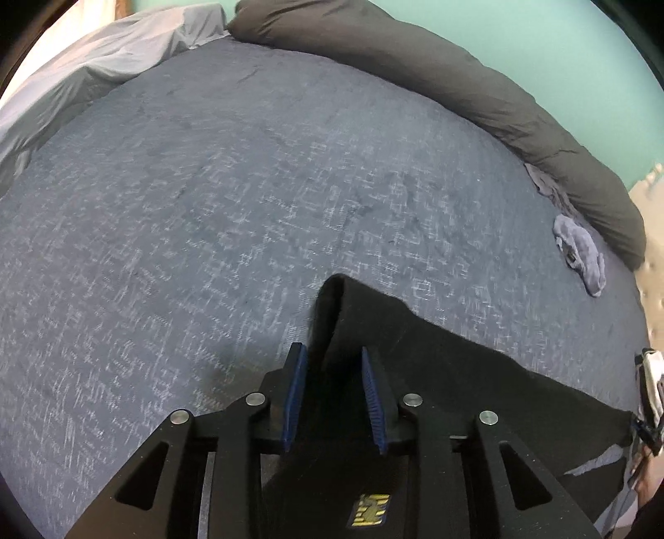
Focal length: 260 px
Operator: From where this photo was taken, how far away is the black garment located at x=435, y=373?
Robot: About 17 cm.
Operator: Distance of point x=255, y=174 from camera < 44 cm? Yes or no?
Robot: Yes.
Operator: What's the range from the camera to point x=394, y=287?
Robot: Roughly 22 cm.
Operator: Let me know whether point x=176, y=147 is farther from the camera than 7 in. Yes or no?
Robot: Yes.
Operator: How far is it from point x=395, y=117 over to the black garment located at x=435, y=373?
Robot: roughly 45 cm
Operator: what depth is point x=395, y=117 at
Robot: Its depth is about 40 cm.
